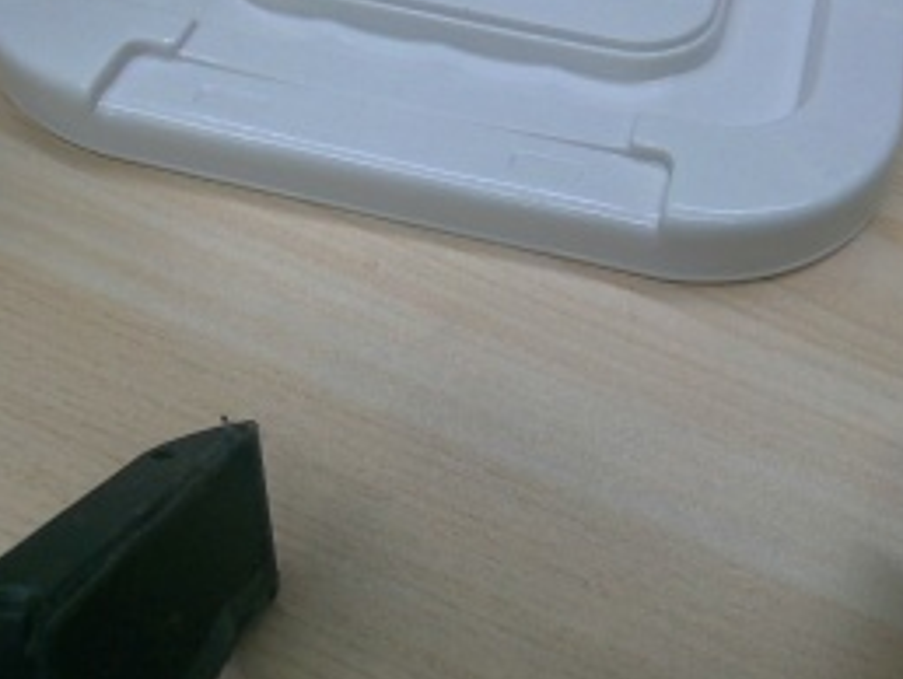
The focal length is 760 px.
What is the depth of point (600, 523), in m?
0.10
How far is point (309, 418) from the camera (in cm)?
10.8
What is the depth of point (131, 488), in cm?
6.6
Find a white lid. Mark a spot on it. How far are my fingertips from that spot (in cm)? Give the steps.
Where the fingertips would meet: at (629, 442), depth ≈ 11.2 cm
White lid: at (645, 127), depth ≈ 12.3 cm
Ahead = object depth - fingertip depth = 12.3 - 11.2 = 1.1 cm
Right of the fingertips ≈ 0.4 cm
Down from the fingertips ≈ -5.0 cm
Total distance = √(ahead² + right² + down²) = √(1.1² + 0.4² + (-5.0)²) = 5.1 cm
